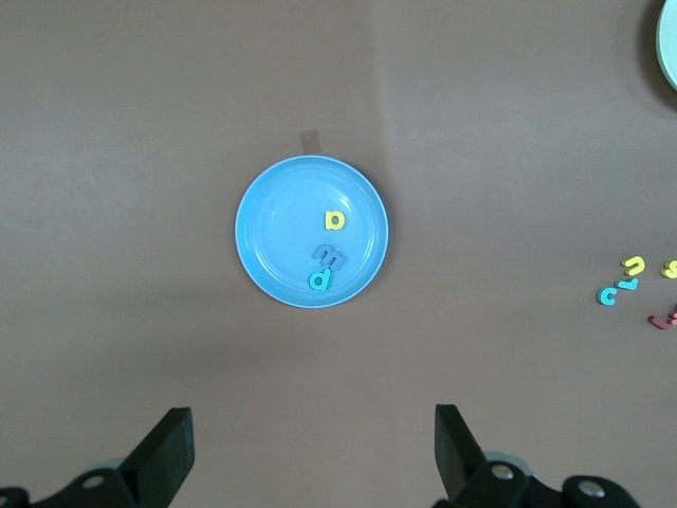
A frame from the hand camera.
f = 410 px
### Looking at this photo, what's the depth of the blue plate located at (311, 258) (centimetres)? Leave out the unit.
55.2

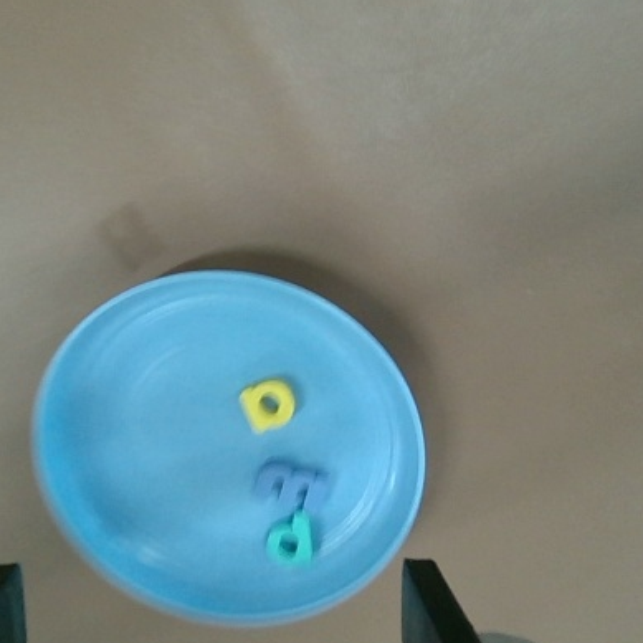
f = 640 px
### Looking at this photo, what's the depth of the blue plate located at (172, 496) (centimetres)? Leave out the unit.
35.3

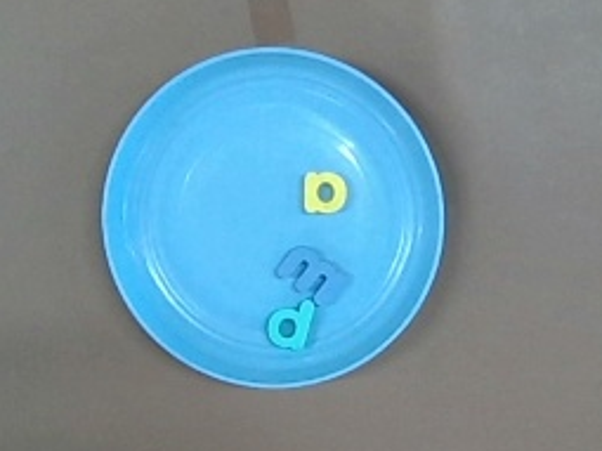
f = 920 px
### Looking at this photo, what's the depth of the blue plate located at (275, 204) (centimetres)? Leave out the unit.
54.6

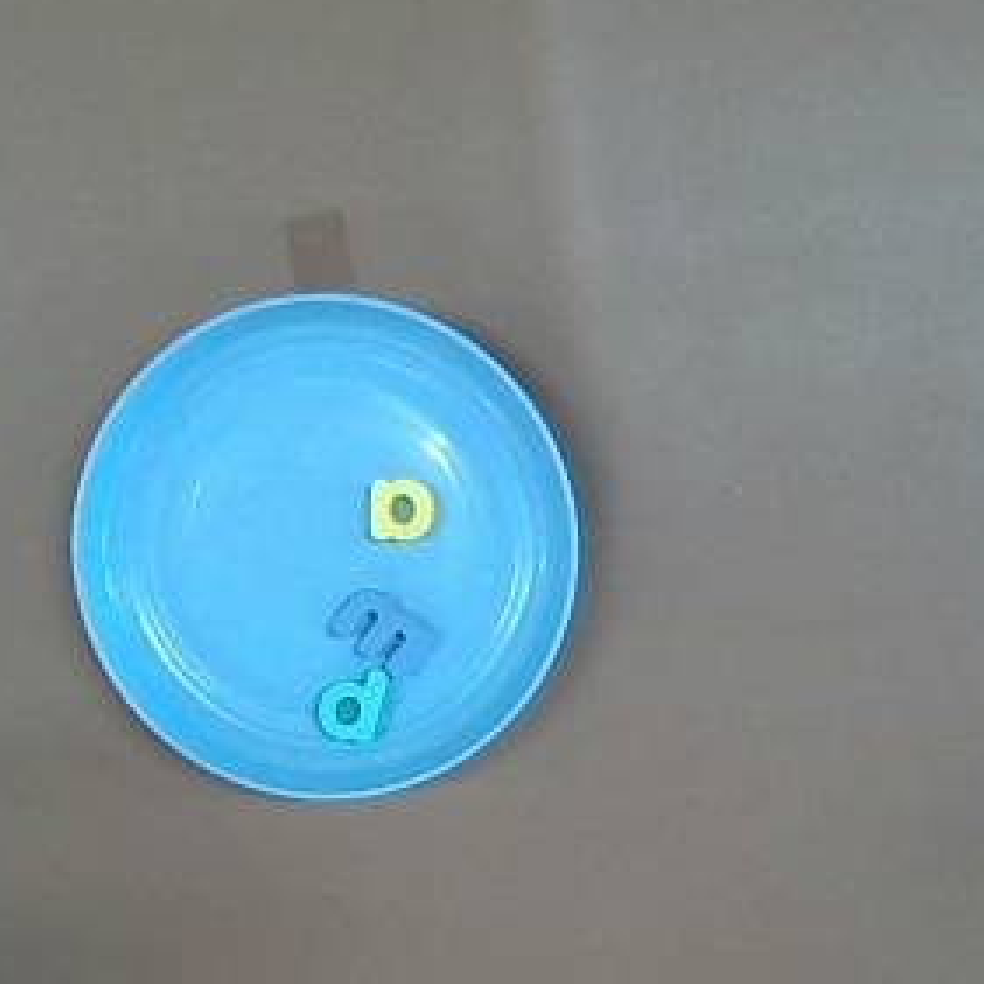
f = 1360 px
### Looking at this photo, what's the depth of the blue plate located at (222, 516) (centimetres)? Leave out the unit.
54.4

